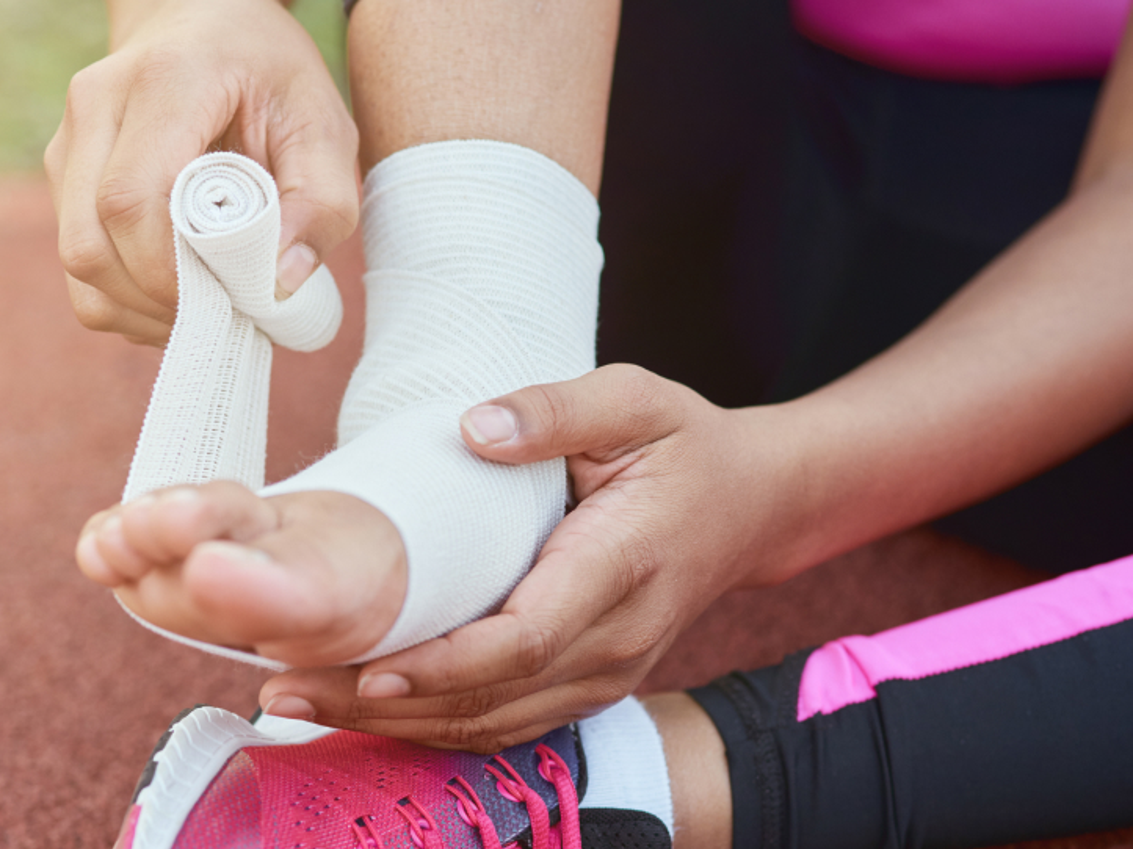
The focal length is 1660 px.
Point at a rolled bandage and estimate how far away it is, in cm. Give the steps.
Location: (221, 342)
Endpoints: (188, 643), (245, 158)
Size in pixels = √((245 - 188)² + (643 - 158)²) = 488 px
Physical size ≈ 15.6 cm
Distance = focal length × physical size / size in pixels = 1660 × 15.6 / 488 = 53.1 cm
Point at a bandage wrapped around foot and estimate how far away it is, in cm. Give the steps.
Location: (419, 362)
Endpoints: (184, 639), (569, 174)
Size in pixels = √((569 - 184)² + (639 - 174)²) = 604 px
Physical size ≈ 20.0 cm
Distance = focal length × physical size / size in pixels = 1660 × 20.0 / 604 = 55.0 cm
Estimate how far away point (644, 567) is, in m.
0.540
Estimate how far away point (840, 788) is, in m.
0.583
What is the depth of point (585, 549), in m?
0.529
